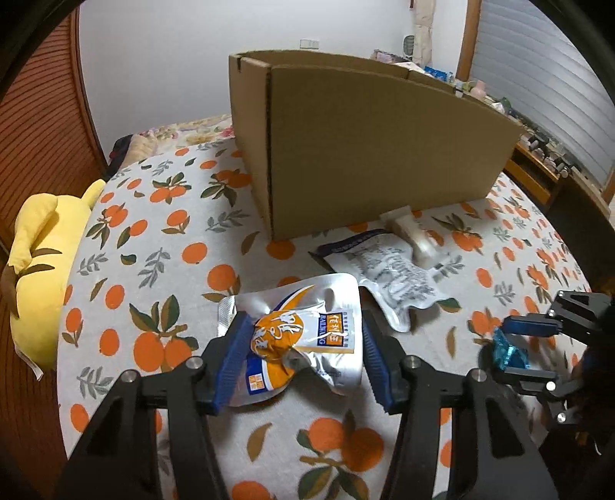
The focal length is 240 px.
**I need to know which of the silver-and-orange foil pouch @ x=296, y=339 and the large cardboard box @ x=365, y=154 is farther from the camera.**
The large cardboard box is the farther one.

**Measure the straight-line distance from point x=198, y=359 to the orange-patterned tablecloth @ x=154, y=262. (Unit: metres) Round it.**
Straight line: 0.12 m.

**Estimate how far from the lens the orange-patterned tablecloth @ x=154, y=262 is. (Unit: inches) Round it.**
Roughly 6 in from the viewpoint.

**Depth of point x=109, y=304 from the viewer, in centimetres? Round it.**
13 cm from the camera.

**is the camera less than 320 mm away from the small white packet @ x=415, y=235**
Yep

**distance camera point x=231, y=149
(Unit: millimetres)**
Roughly 271 mm from the viewpoint.

